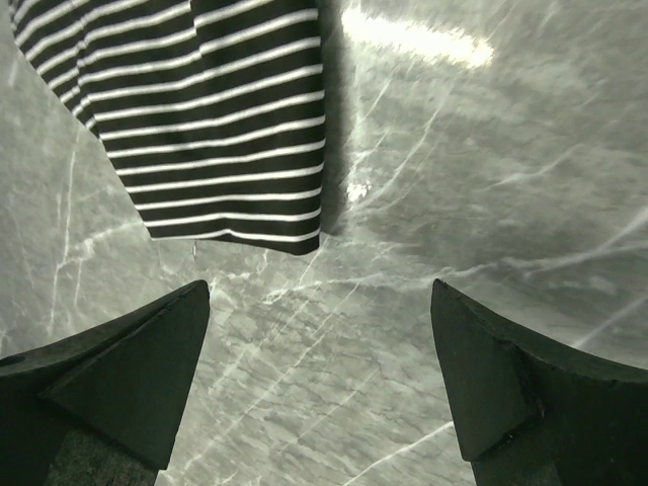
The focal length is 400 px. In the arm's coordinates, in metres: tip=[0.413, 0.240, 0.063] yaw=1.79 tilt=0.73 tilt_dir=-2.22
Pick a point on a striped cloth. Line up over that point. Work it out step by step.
Striped cloth: at (198, 93)
Where the gripper would land: (370, 252)
Gap right in the image ≈ -0.076 m
Gap up in the image ≈ 0.070 m
Image right, in the arm's axes = (cos(yaw), sin(yaw)) = (cos(1.79), sin(1.79)) = (-0.217, 0.976)
Image up, in the arm's axes = (-sin(yaw), cos(yaw)) = (-0.976, -0.217)
Move = gap right × image right + gap up × image up = -0.076 × (-0.217, 0.976) + 0.070 × (-0.976, -0.217) = (-0.052, -0.089) m
New position = tip + move = (0.413, 0.240) + (-0.052, -0.089) = (0.361, 0.151) m
Length of the move = √((-0.052)² + (-0.089)²) = 0.103 m
Lined up already (within 0.02 m)? 0.103 ≥ 0.02, so no
